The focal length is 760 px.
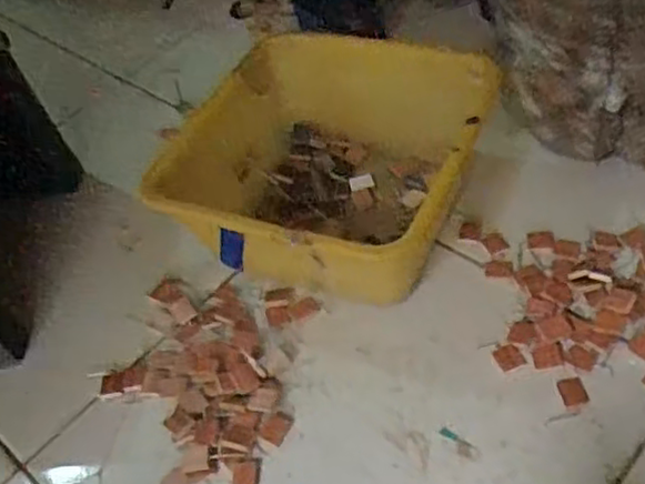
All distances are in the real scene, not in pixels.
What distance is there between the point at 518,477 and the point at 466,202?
279 millimetres

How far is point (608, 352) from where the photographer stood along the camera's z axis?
0.614 metres

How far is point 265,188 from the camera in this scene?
789mm

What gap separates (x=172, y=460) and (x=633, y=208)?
47.3 centimetres

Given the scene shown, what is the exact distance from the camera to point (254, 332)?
0.700 metres

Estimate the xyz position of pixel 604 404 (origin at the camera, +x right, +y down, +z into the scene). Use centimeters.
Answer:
(22.1, 12.8, 58.9)

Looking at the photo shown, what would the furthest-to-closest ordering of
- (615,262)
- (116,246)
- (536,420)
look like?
1. (116,246)
2. (615,262)
3. (536,420)

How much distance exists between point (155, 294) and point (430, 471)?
1.061 feet

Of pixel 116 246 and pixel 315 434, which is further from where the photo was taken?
pixel 116 246

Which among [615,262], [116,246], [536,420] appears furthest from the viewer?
[116,246]

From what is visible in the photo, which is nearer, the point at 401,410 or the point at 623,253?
the point at 401,410

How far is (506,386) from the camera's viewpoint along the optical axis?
2.007ft

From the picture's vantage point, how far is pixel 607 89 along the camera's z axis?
0.653 metres

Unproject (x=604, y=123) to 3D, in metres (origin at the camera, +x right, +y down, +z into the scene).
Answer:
(0.255, -0.107, 0.679)

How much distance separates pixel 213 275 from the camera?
2.624ft

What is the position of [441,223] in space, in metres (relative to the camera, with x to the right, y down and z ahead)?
(0.114, -0.018, 0.728)

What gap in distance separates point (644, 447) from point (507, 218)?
25.0cm

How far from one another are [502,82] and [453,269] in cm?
18.3

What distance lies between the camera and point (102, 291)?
79.7 centimetres

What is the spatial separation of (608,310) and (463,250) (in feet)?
0.469

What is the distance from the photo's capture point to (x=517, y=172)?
29.28 inches

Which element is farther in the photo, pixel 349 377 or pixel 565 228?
pixel 565 228

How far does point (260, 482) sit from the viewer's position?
2.003ft
